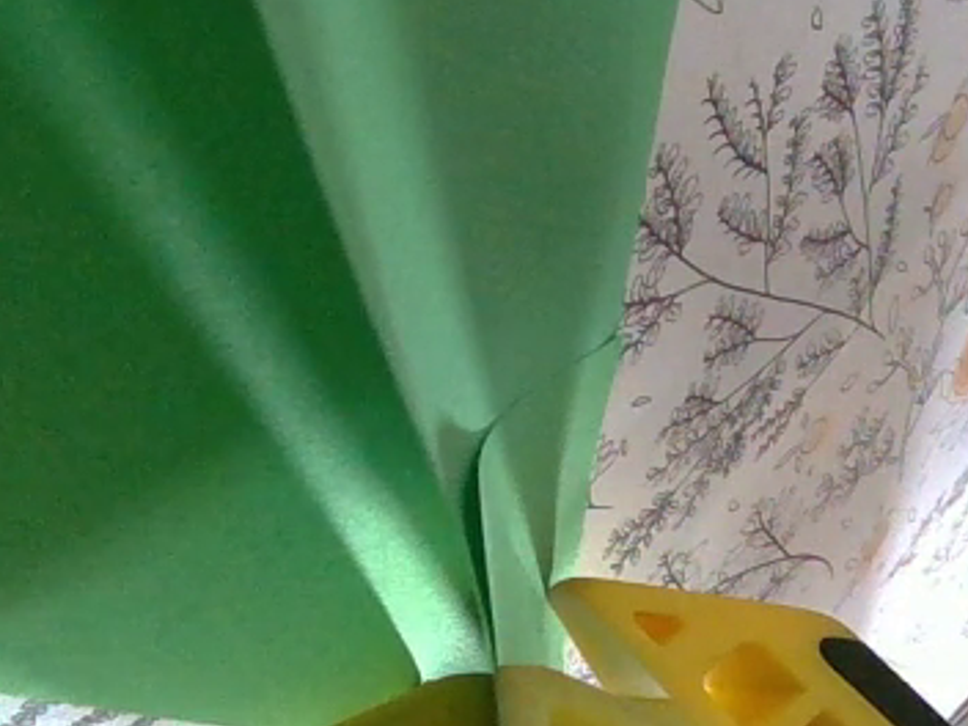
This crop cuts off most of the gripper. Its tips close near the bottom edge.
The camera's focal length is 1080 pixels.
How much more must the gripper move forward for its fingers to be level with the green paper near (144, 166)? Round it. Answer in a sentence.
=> To be level with the green paper near (144, 166), the gripper must still advance 0.01 m.
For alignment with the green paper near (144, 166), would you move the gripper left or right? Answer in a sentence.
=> Aligning the TCP with the green paper near (144, 166) requires a shift to the left.
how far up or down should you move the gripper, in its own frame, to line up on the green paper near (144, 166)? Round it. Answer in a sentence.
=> The up/down offset of the green paper near (144, 166) from the tool axis, in the gripper's frame, is 0.05 m up.
